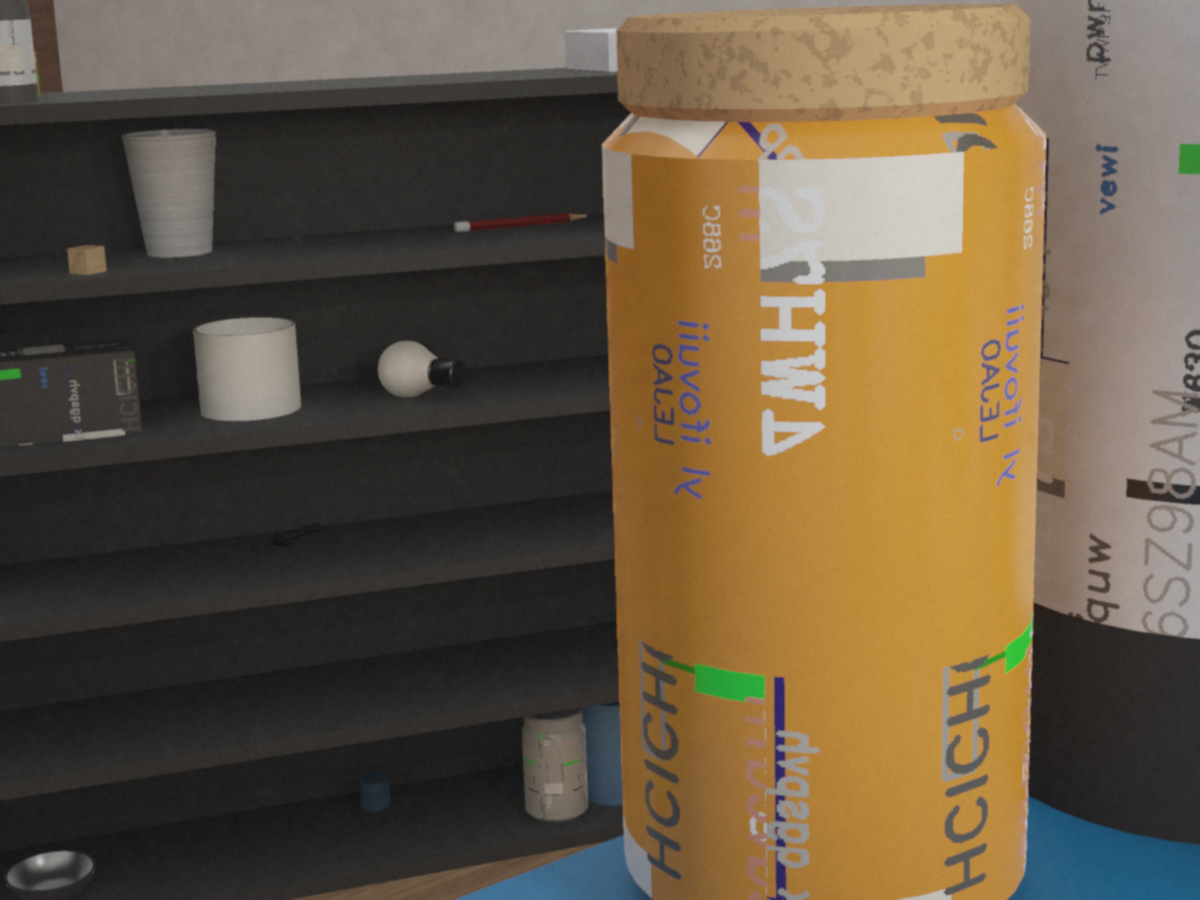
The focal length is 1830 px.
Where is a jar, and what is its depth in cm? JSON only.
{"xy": [825, 448], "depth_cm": 27.3}
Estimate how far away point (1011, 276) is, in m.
0.278
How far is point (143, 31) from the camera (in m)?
4.086
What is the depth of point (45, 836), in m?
1.808
